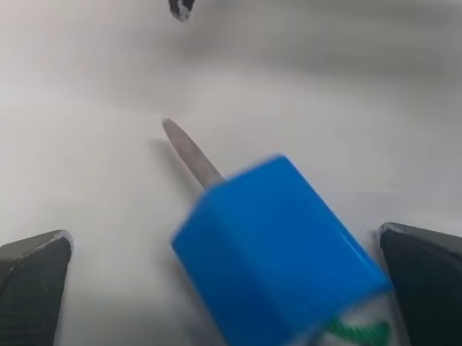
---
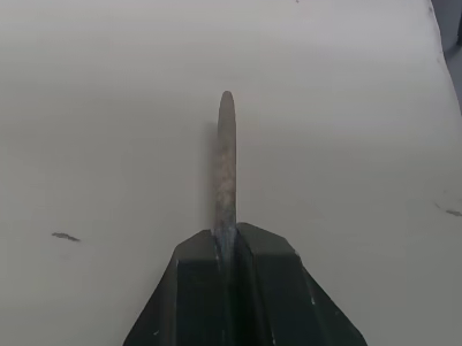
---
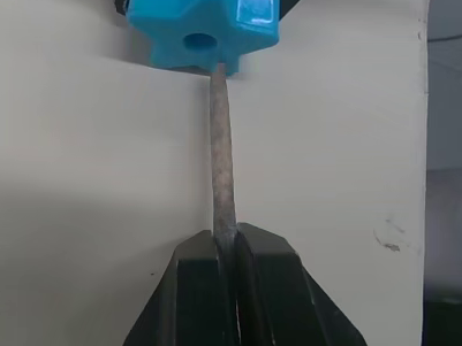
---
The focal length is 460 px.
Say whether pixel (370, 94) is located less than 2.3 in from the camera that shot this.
no
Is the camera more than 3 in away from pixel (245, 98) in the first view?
yes
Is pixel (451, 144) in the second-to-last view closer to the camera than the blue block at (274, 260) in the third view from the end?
no
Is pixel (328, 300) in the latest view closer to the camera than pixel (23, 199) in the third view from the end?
yes
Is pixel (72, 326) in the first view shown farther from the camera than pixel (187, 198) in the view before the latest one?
no
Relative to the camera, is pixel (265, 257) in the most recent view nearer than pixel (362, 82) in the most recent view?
yes
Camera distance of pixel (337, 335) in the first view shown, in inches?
approximately 4 in
